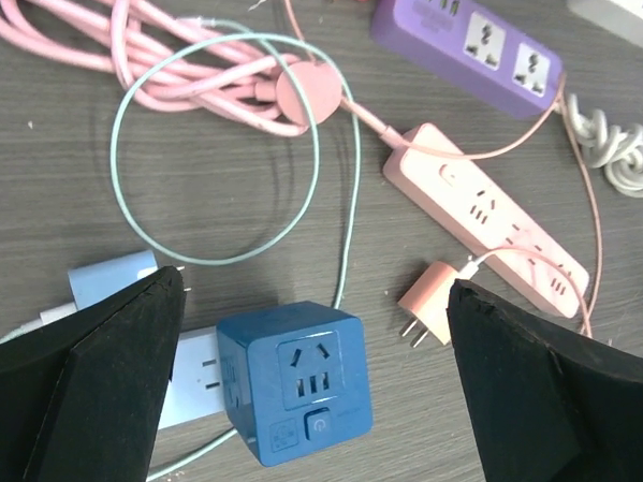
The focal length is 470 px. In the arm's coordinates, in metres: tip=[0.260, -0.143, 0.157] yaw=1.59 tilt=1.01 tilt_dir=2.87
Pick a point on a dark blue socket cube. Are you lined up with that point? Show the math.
Dark blue socket cube: pixel (293, 360)
Going straight down, the gripper lands at: (219, 274)
Error right in the picture ≈ 0.015 m
Error up in the picture ≈ -0.036 m
Picture right, in the arm's axes = (cos(yaw), sin(yaw)) = (cos(1.59), sin(1.59)) = (-0.019, 1.000)
Picture up, in the arm's axes = (-sin(yaw), cos(yaw)) = (-1.000, -0.019)
Move = error right × picture right + error up × picture up = 0.015 × (-0.019, 1.000) + (-0.036) × (-1.000, -0.019) = (0.036, 0.016) m
Goal = tip + move = (0.260, -0.143) + (0.036, 0.016) = (0.296, -0.127) m
Distance to move = √(0.036² + 0.016²) = 0.039 m
Lined up (within 0.02 m)? 0.039 ≥ 0.02, so no
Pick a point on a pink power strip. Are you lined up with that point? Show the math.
Pink power strip: pixel (444, 184)
Going straight down, the gripper lands at: (219, 274)
Error right in the picture ≈ 0.149 m
Error up in the picture ≈ 0.062 m
Picture right, in the arm's axes = (cos(yaw), sin(yaw)) = (cos(1.59), sin(1.59)) = (-0.019, 1.000)
Picture up, in the arm's axes = (-sin(yaw), cos(yaw)) = (-1.000, -0.019)
Move = error right × picture right + error up × picture up = 0.149 × (-0.019, 1.000) + 0.062 × (-1.000, -0.019) = (-0.065, 0.148) m
Goal = tip + move = (0.260, -0.143) + (-0.065, 0.148) = (0.195, 0.005) m
Distance to move = √((-0.065)² + 0.148²) = 0.162 m
Lined up (within 0.02 m)? 0.162 ≥ 0.02, so no
